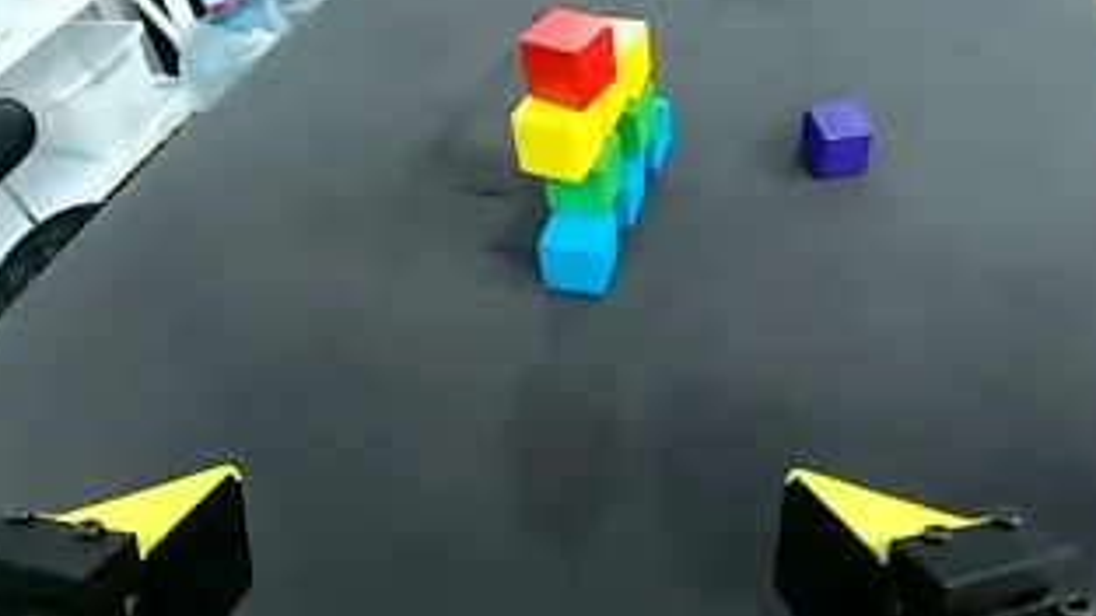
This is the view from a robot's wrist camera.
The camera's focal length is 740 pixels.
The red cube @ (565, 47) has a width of 3.9 cm.
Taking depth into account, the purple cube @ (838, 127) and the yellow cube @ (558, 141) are 16.9 cm apart.
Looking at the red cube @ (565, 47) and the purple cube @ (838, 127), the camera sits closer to the red cube.
